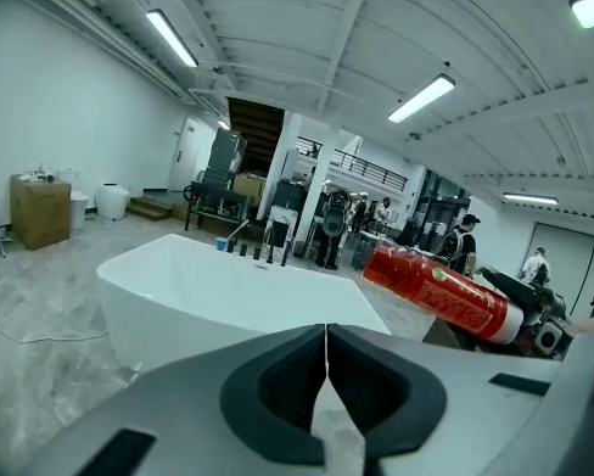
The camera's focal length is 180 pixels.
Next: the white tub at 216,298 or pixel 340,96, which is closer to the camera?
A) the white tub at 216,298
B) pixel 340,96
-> A) the white tub at 216,298
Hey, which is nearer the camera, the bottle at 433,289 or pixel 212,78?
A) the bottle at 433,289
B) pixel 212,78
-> A) the bottle at 433,289
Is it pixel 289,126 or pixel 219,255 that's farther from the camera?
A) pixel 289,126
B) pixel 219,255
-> A) pixel 289,126
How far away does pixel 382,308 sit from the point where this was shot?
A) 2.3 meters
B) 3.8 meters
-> A) 2.3 meters
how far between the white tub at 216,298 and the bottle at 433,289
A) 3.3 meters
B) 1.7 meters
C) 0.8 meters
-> C) 0.8 meters
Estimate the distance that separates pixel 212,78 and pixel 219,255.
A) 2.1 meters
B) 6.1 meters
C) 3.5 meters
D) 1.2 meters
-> C) 3.5 meters
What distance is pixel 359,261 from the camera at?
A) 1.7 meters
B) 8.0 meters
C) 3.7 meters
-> C) 3.7 meters
